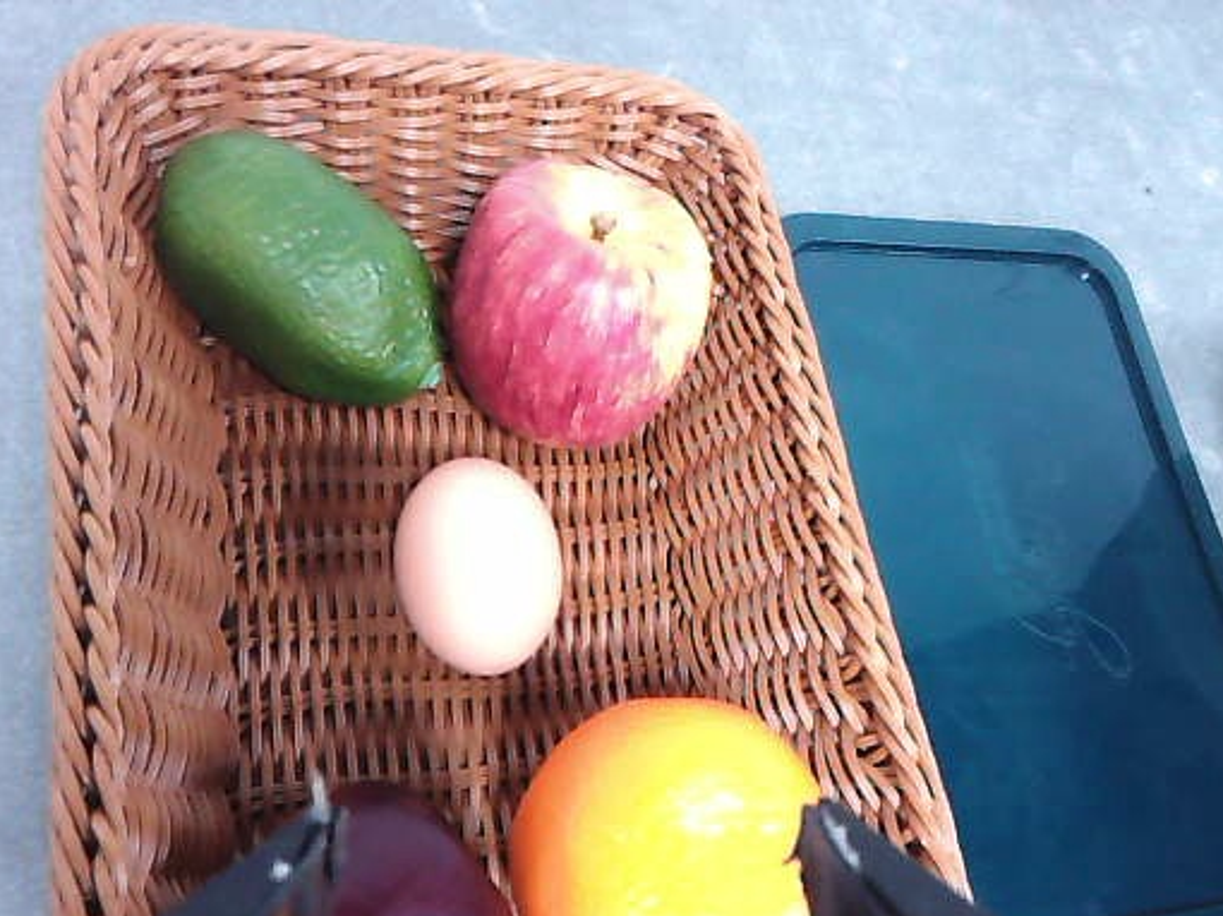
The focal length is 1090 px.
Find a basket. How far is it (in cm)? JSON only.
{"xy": [147, 603], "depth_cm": 24.8}
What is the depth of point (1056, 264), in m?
0.44
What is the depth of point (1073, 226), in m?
0.46
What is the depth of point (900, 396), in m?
0.40
